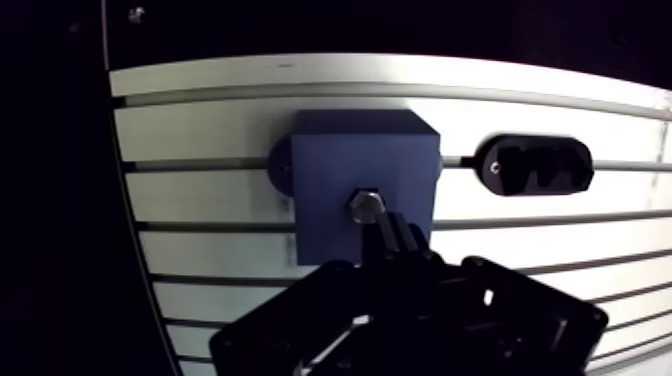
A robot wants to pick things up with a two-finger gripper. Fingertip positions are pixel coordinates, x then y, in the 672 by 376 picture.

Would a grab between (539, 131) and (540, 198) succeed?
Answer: Yes

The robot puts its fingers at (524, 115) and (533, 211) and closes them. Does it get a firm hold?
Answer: Yes

